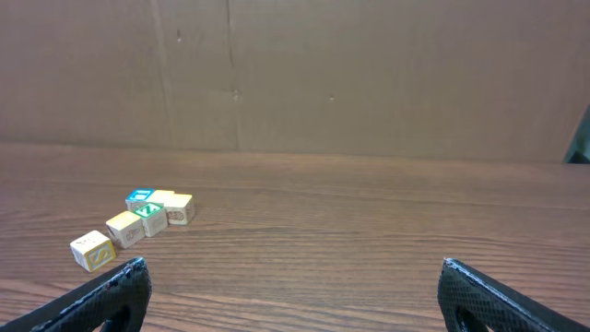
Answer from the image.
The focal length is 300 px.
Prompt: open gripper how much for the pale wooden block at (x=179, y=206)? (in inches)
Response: 1.4

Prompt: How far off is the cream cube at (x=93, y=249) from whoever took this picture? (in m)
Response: 0.329

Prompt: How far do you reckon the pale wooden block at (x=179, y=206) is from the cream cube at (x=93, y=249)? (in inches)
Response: 4.2

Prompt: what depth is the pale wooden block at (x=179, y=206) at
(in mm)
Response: 404

